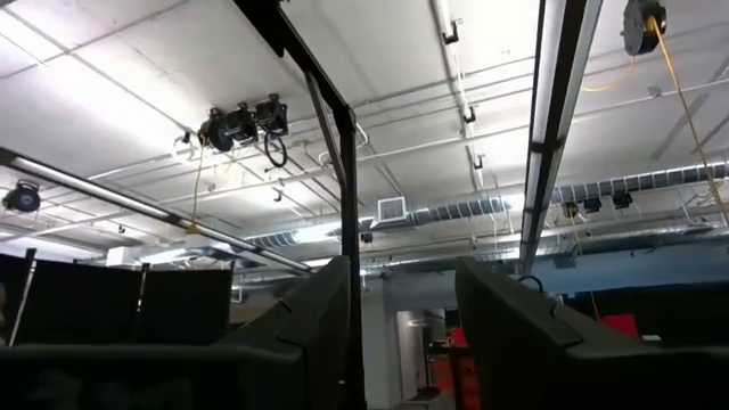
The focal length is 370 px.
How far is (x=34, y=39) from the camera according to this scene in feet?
7.389

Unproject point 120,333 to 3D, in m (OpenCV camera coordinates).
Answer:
(-1.450, 0.743, 2.144)

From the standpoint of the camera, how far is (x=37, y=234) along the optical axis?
4694 millimetres

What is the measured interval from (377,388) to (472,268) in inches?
217.53

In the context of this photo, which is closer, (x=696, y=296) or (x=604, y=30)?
(x=604, y=30)

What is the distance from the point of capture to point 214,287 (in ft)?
7.487

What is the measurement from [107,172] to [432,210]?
3371mm

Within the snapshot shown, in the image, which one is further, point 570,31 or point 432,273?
point 432,273

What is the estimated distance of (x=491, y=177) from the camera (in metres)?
3.873

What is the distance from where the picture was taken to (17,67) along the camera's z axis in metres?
2.439

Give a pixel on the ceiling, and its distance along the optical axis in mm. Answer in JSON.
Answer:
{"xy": [171, 68], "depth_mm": 2499}

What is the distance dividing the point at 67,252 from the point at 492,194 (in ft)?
19.260

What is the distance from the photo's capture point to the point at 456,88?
2.719m

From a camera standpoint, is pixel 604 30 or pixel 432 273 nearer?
pixel 604 30

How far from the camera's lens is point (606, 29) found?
2.249m

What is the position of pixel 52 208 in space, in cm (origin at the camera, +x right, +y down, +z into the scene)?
(-361.3, 2.5, 419.4)

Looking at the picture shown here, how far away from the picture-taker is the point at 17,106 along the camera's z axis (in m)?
2.737

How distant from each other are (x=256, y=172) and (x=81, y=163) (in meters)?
1.621
